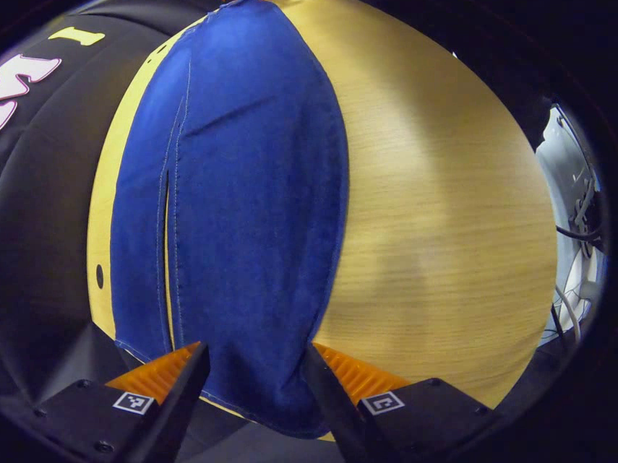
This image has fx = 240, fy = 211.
the wooden desk at pixel (434, 231) camera distance (metres): 0.117
the spot at (160, 324) z distance from camera (metres): 0.210
camera-to-spot at (241, 354) distance (metres): 0.157
lens-to-spot at (228, 274) distance (metres): 0.171
the spot at (335, 215) camera range (metres): 0.143
measured depth of the spot at (269, 260) (metres): 0.158
the spot at (116, 361) to the spot at (325, 257) depth separation (metres): 0.172
